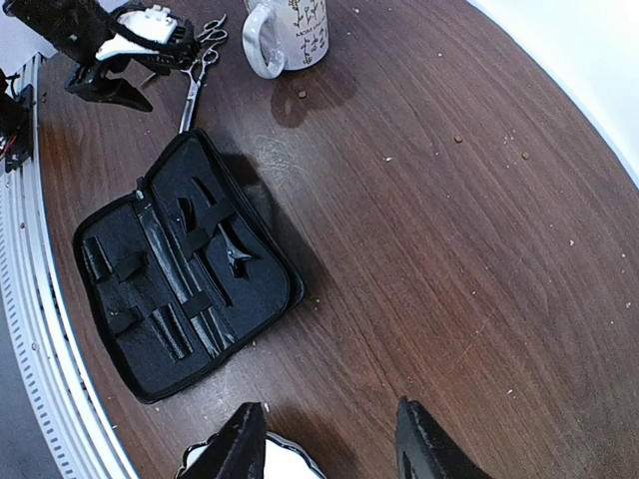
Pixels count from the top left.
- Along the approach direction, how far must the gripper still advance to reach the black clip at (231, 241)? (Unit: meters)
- It's 0.201 m.
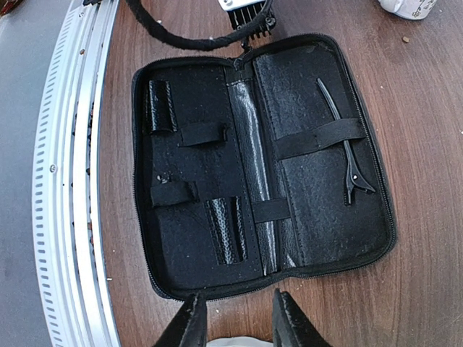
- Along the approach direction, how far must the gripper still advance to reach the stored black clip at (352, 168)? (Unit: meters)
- It's 0.106 m.
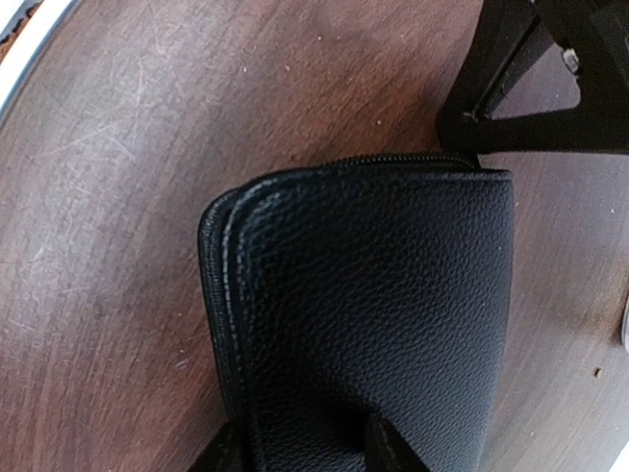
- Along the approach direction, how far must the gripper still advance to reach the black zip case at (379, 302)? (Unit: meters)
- It's 0.011 m.
